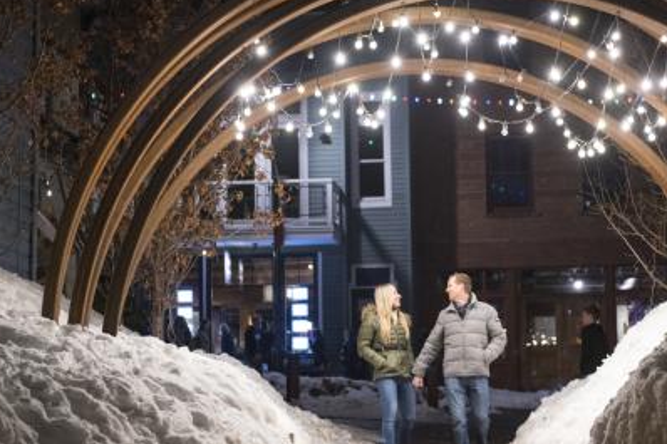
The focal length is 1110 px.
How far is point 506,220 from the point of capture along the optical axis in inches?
1160

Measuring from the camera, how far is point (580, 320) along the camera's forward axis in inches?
1143

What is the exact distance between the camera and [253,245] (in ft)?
103

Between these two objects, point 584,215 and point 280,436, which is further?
point 584,215

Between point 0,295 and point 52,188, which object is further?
point 52,188

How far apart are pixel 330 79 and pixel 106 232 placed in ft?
12.1

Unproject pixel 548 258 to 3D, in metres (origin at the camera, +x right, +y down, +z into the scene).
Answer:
(5.71, 0.98, 29.15)

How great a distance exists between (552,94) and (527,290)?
15.7m

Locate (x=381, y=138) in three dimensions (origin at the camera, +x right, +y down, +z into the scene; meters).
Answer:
(1.32, -2.30, 30.55)

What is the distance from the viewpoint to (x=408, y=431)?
12.4 metres

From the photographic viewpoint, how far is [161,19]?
1792 cm

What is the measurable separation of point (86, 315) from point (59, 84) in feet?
16.1

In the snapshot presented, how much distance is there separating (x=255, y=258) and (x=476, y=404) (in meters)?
20.6

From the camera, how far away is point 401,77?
1160 inches

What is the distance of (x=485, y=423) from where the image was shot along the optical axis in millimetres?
12128

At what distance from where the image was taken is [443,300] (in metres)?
29.8

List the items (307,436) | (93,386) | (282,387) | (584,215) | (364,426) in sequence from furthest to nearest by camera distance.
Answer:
(584,215), (282,387), (364,426), (307,436), (93,386)

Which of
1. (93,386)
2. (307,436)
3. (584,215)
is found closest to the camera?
(93,386)

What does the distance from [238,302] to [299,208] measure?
12.5ft

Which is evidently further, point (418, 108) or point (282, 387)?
point (418, 108)

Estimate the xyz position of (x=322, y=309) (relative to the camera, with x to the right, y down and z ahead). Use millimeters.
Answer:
(-293, 2366, 30151)

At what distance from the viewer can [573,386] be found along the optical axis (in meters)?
13.7

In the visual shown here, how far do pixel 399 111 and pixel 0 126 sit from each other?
16.5m
